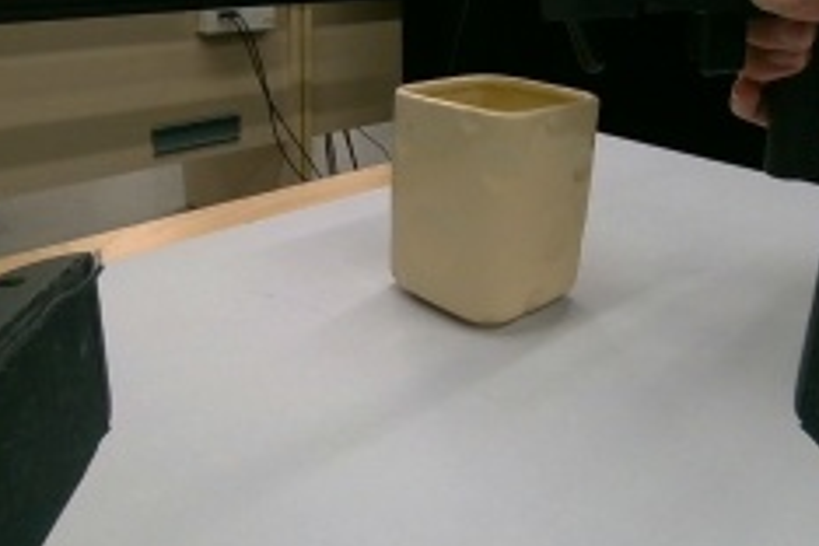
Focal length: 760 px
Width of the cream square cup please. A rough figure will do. Looks like 4 inches.
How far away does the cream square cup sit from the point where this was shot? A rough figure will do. Its depth is about 13 inches.
